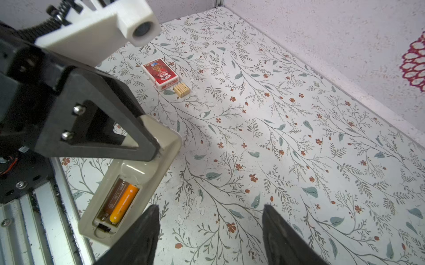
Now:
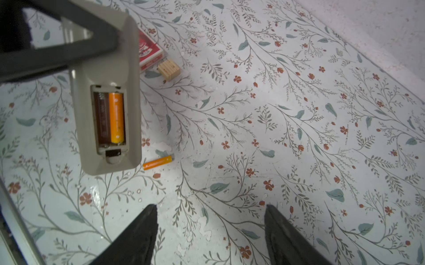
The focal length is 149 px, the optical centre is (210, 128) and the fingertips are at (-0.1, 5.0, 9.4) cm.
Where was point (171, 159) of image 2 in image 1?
[178, 152]
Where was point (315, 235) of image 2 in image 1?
[291, 221]
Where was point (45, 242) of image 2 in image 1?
[81, 201]
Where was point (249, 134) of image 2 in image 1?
[239, 139]
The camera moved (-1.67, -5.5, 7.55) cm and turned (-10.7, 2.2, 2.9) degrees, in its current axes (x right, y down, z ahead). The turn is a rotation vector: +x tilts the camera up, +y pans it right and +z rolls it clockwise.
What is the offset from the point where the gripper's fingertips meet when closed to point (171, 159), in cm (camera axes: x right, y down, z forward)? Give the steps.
Match in image 1: (178, 152)
Lens distortion: small
Corrected for the turn = (178, 152) rotated by (10.7, -2.2, -2.9) degrees = (173, 126)
Disparity in y = 126 - 159 = -33 px
Pixels from centre = 126 - 128 = -2 px
Depth = (focal length × move down - pixels from centre × move ahead) / disparity = (149 × (-5.5) - (-2) × 7.55) / (-33) = (-819.5 - (-15.1)) / (-33) = -804.4 / (-33) = 24.4 cm
Right of the camera ≈ -6.4 cm
Down from the camera ≈ 4.8 cm
Offset = (right, down, depth) - fingertips = (-6.4, 4.8, 24.4) - (-0.1, 5.0, 9.4) = (-6.3, -0.2, 15.0) cm
If I closed now, would that point be between the fingertips? no
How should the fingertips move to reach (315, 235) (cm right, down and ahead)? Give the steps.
Match in image 1: (291, 221)
Lens distortion: small
Corrected for the turn = (291, 221) rotated by (10.7, -2.2, -2.9) degrees = (281, 181)
Disparity in y = 181 - 235 = -54 px
Pixels from centre = 181 - 128 = 53 px
Depth = (focal length × move down - pixels from centre × move ahead) / disparity = (149 × (-5.5) - 53 × 7.55) / (-54) = (-819.5 - 400.15) / (-54) = -1219.65 / (-54) = 22.6 cm
Right of the camera ≈ 15.9 cm
Down from the camera ≈ 15.3 cm
Offset = (right, down, depth) - fingertips = (15.9, 15.3, 22.6) - (-0.1, 5.0, 9.4) = (16.0, 10.3, 13.2) cm
If I closed now, would that point be between the fingertips? no
